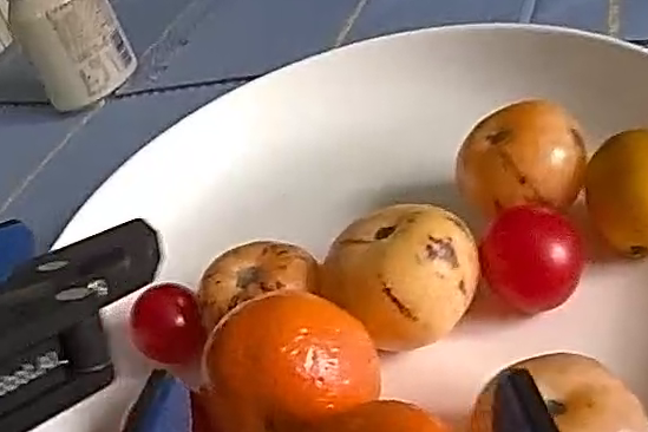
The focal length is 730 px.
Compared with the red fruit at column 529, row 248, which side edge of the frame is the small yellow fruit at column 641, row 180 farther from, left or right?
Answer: left
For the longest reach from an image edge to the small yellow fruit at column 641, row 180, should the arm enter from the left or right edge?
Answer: left
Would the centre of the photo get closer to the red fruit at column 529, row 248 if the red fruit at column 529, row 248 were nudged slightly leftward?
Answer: yes
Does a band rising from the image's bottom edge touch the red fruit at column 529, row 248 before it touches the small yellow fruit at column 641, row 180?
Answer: yes
